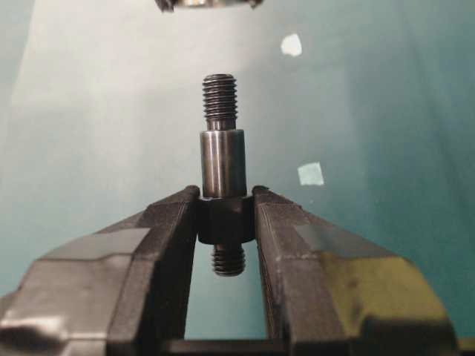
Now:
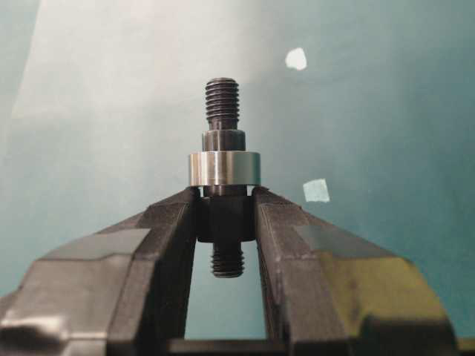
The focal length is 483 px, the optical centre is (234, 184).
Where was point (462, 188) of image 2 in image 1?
[453, 171]
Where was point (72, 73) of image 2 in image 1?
[69, 62]
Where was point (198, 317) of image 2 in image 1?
[196, 298]
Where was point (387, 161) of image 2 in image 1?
[380, 145]
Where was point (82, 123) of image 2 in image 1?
[80, 111]
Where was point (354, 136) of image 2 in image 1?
[348, 122]
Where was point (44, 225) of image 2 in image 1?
[45, 211]
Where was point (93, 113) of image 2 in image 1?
[91, 101]
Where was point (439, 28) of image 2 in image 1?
[432, 14]
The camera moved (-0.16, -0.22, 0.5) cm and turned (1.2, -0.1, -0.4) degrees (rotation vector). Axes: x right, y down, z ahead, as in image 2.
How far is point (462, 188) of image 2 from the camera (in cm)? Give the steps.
Match in image 1: (453, 171)
Lens distortion: small
Corrected for the turn = (453, 171) rotated by (-1.2, 0.1, 0.4) degrees = (454, 183)
Disparity in x = 454 - 462 = -8 px, too small to triangulate
Depth by eye ≈ 22.9 cm
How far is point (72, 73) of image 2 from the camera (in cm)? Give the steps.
Match in image 1: (69, 62)
Lens distortion: small
Corrected for the turn = (69, 62) rotated by (-1.2, 0.1, 0.4) degrees = (72, 72)
Disparity in y = 72 - 73 = -1 px, too small to triangulate
Depth by eye ≈ 31.6 cm
